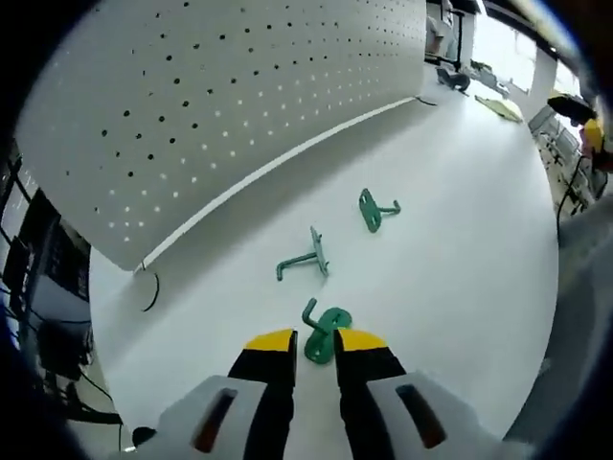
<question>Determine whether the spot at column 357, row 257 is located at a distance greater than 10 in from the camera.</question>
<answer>No</answer>
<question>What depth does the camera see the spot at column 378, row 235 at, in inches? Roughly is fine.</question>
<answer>7 in</answer>
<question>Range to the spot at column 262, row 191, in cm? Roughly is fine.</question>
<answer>23 cm</answer>
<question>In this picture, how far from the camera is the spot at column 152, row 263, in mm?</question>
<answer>191 mm</answer>
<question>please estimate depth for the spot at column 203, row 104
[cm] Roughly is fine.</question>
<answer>14 cm</answer>
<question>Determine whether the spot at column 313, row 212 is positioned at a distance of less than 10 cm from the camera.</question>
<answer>No</answer>
